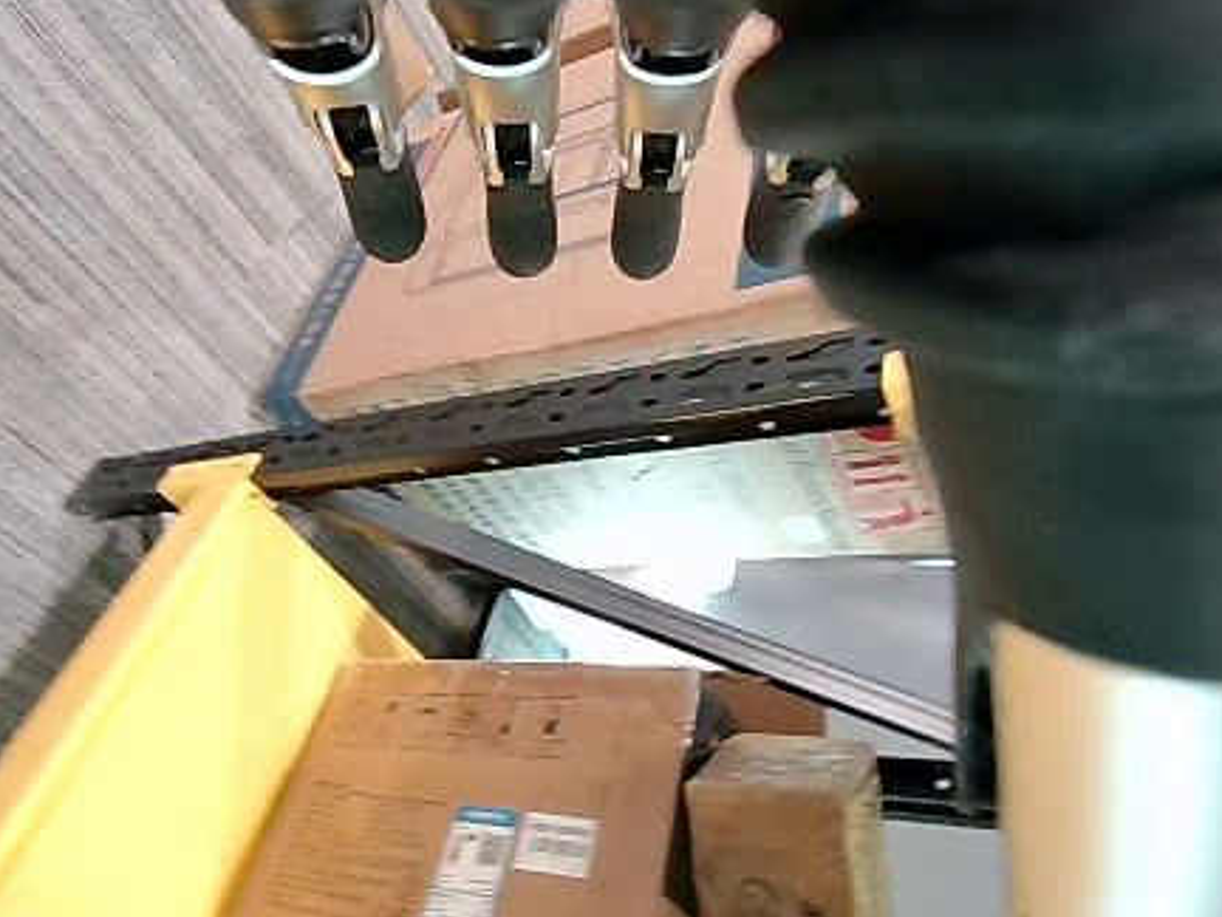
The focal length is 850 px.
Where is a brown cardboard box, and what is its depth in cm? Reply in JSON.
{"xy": [787, 830], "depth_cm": 38.6}
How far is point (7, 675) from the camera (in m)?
0.581
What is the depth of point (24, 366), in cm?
62.7
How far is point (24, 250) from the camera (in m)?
0.641
